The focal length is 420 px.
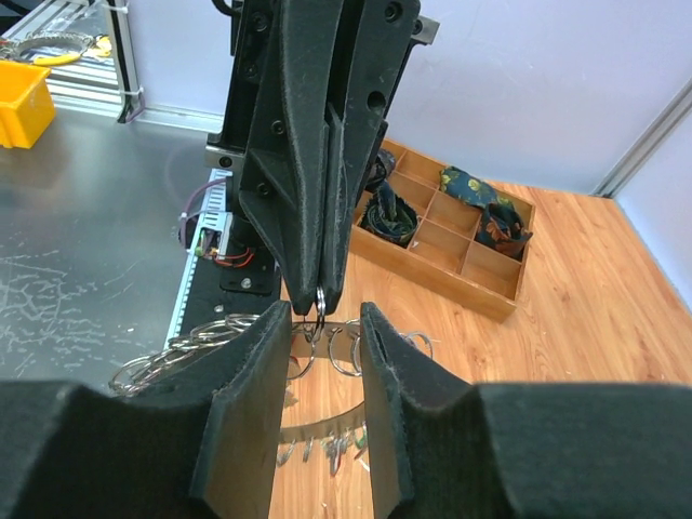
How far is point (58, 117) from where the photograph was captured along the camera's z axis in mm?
714

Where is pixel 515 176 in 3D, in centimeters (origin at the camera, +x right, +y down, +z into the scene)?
(38.7, -18.0, 94.1)

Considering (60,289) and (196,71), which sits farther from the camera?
(196,71)

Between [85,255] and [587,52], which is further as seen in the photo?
[587,52]

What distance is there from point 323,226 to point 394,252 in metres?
0.474

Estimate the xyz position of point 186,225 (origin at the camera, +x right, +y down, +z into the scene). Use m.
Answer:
(-0.230, -0.046, 0.617)

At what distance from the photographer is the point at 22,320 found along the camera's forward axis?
0.474m

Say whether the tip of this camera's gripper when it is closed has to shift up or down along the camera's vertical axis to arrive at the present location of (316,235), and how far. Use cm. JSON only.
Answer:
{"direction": "up", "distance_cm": 2.7}

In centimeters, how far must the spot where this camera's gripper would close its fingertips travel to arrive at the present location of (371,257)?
49.5

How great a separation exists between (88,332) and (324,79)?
0.463 metres

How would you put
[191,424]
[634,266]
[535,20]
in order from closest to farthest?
[191,424], [535,20], [634,266]

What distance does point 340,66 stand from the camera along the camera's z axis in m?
0.158

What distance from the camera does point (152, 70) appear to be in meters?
0.735

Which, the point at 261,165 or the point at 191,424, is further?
the point at 261,165

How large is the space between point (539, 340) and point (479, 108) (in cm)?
45.5

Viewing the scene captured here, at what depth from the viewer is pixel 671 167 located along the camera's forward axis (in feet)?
2.693

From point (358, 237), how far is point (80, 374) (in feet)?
1.267

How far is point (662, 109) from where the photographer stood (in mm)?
823

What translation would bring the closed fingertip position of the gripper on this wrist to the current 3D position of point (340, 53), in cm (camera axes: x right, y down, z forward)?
(0.5, -9.6, 0.8)

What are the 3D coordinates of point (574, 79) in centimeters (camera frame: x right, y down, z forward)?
(43.1, -32.9, 77.3)

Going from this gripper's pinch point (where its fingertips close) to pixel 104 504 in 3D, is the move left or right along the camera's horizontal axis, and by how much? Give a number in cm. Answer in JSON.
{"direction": "left", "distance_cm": 1.6}

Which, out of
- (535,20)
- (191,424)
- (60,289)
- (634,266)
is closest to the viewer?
(191,424)

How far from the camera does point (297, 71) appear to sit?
0.147m

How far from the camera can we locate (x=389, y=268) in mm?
641

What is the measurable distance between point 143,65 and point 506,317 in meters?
0.733

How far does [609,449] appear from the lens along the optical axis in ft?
0.100

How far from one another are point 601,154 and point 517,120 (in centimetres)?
22.6
